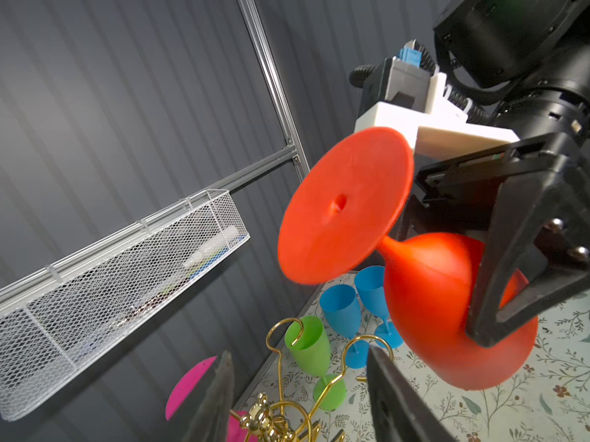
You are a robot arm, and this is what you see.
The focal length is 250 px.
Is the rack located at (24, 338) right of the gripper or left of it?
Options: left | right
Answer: left
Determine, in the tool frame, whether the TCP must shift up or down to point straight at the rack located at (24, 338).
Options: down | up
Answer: down
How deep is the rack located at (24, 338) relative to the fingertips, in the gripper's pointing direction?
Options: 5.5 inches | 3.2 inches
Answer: 5.5 inches
